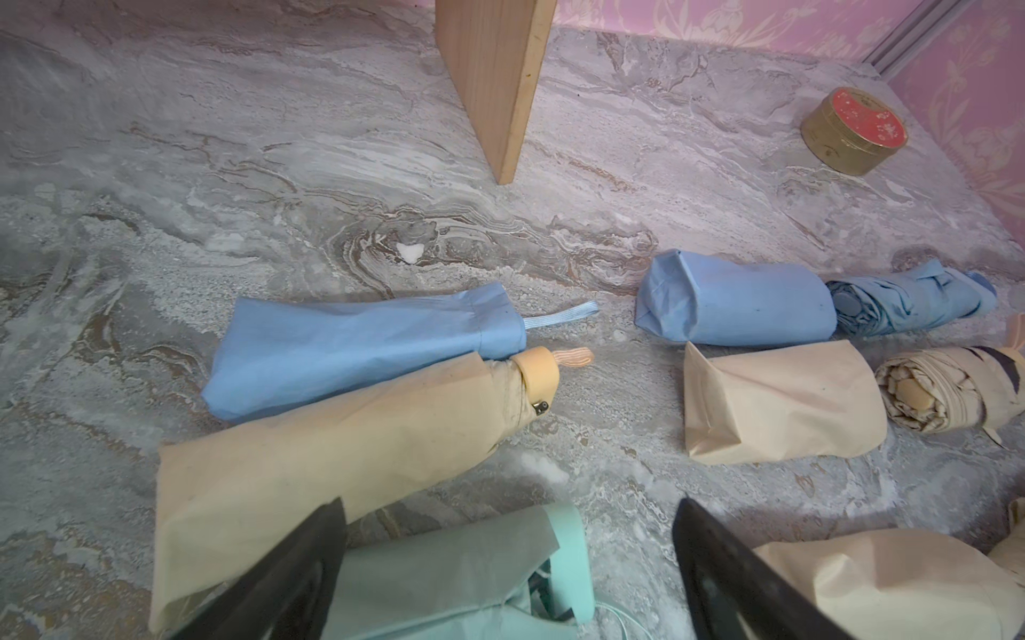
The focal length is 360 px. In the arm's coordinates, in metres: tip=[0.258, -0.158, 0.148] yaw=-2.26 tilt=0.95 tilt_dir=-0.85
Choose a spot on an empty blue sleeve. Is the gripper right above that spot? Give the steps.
Empty blue sleeve: at (732, 310)
Spot straight below the gripper: (461, 511)
Error right in the image ≈ 0.183 m
Error up in the image ≈ 0.119 m
Image right, in the arm's axes = (cos(yaw), sin(yaw)) = (cos(-2.26), sin(-2.26)) = (-0.636, -0.772)
Image up, in the arm's axes = (-sin(yaw), cos(yaw)) = (0.772, -0.636)
Move = error right · image right + error up · image up = 0.183 · (-0.636, -0.772) + 0.119 · (0.772, -0.636) = (-0.025, -0.217) m
New position = tip + move = (0.258, -0.158) + (-0.025, -0.217) = (0.233, -0.375) m
Distance to move = √((-0.025)² + (-0.217)²) = 0.218 m
Lined up (within 0.02 m)? 0.218 ≥ 0.02, so no
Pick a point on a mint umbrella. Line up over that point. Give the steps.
Mint umbrella: at (455, 577)
Spot straight below the gripper: (461, 511)
Error right in the image ≈ -0.007 m
Error up in the image ≈ -0.024 m
Image right, in the arm's axes = (cos(yaw), sin(yaw)) = (cos(-2.26), sin(-2.26)) = (-0.636, -0.772)
Image up, in the arm's axes = (-sin(yaw), cos(yaw)) = (0.772, -0.636)
Move = error right · image right + error up · image up = -0.007 · (-0.636, -0.772) + (-0.024) · (0.772, -0.636) = (-0.014, 0.021) m
New position = tip + move = (0.258, -0.158) + (-0.014, 0.021) = (0.244, -0.137) m
Distance to move = √((-0.014)² + 0.021²) = 0.025 m
Lined up before the move (within 0.02 m)? 0.025 ≥ 0.02, so no
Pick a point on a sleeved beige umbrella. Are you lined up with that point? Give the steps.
Sleeved beige umbrella: at (332, 460)
Spot straight below the gripper: (461, 511)
Error right in the image ≈ -0.065 m
Error up in the image ≈ 0.020 m
Image right, in the arm's axes = (cos(yaw), sin(yaw)) = (cos(-2.26), sin(-2.26)) = (-0.636, -0.772)
Image up, in the arm's axes = (-sin(yaw), cos(yaw)) = (0.772, -0.636)
Move = error right · image right + error up · image up = -0.065 · (-0.636, -0.772) + 0.020 · (0.772, -0.636) = (0.057, 0.037) m
New position = tip + move = (0.258, -0.158) + (0.057, 0.037) = (0.315, -0.121) m
Distance to move = √(0.057² + 0.037²) = 0.068 m
Lined up (within 0.02 m)? 0.068 ≥ 0.02, so no
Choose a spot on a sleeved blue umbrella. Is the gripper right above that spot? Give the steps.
Sleeved blue umbrella: at (361, 356)
Spot straight below the gripper: (461, 511)
Error right in the image ≈ -0.061 m
Error up in the image ≈ 0.070 m
Image right, in the arm's axes = (cos(yaw), sin(yaw)) = (cos(-2.26), sin(-2.26)) = (-0.636, -0.772)
Image up, in the arm's axes = (-sin(yaw), cos(yaw)) = (0.772, -0.636)
Move = error right · image right + error up · image up = -0.061 · (-0.636, -0.772) + 0.070 · (0.772, -0.636) = (0.093, 0.003) m
New position = tip + move = (0.258, -0.158) + (0.093, 0.003) = (0.351, -0.155) m
Distance to move = √(0.093² + 0.003²) = 0.093 m
Lined up (within 0.02 m)? 0.093 ≥ 0.02, so no
